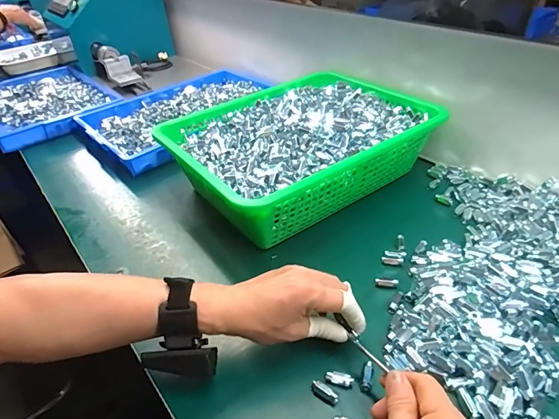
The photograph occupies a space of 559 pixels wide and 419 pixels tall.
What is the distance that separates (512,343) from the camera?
1.328 feet

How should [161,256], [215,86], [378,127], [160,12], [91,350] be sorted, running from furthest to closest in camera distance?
[160,12] → [215,86] → [378,127] → [161,256] → [91,350]

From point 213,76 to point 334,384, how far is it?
869mm

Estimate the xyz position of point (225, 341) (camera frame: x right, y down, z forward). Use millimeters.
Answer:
(-61, 148, 444)

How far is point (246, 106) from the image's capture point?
704 mm

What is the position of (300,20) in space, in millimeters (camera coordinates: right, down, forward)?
(45, -405, 845)

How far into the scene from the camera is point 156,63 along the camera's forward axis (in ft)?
3.923

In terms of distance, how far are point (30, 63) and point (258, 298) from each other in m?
1.335

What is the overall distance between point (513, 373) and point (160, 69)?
1.143 m

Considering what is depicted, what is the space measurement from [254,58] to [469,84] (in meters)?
0.602

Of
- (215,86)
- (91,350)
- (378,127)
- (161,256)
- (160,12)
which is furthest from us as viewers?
(160,12)

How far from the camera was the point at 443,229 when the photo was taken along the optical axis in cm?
55.9

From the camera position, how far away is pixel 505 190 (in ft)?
1.940

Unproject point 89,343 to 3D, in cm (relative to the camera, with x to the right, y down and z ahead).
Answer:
(-17.4, 12.3, 36.2)

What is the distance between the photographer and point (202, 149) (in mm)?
638

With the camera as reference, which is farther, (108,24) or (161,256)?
(108,24)

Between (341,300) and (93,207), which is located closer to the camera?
(341,300)

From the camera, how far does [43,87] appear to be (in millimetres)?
1062

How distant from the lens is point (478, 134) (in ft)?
2.091

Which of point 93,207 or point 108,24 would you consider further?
point 108,24

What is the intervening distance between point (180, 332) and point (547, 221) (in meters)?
0.480

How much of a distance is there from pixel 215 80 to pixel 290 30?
25.4 centimetres

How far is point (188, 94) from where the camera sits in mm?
980
